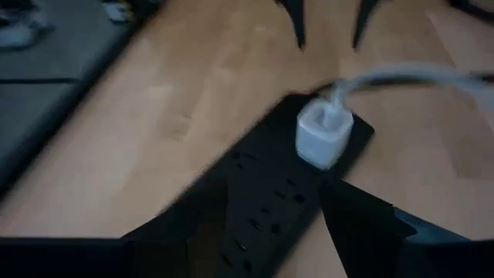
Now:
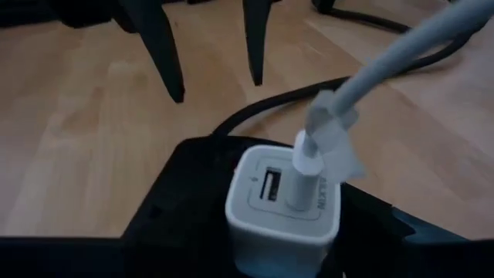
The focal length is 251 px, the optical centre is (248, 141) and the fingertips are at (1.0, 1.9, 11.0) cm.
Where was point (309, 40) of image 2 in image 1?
[417, 33]
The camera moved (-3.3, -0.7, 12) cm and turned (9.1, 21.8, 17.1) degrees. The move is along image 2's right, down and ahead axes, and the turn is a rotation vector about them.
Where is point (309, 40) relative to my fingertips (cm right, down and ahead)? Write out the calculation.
Same point in image 1: (417, 33)
Lens distortion: small
Without the rotation = (417, 33) rotated by (-9.1, -21.8, -17.1) degrees = (273, 65)
Disparity in x = 273 - 309 = -36 px
Pixels from centre = 273 - 248 = 25 px
Depth = (focal length * move right - pixels from centre * move ahead) / disparity = (251 * (-3.3) - 25 * 12) / (-36) = (-828.3 - 300) / (-36) = -1128.3 / (-36) = 31.3 cm
Right of the camera = (x - centre x) * depth / focal length = (309 - 248) * 31.3 / 251 = 7.6 cm
Down from the camera = (y - centre y) * depth / focal length = (40 - 141) * 31.3 / 251 = -12.6 cm
Offset = (right, down, depth) - fingertips = (7.6, -12.6, 31.3) - (1.0, 1.9, 11.0) = (6.6, -14.5, 20.3) cm
Between the fingers? no
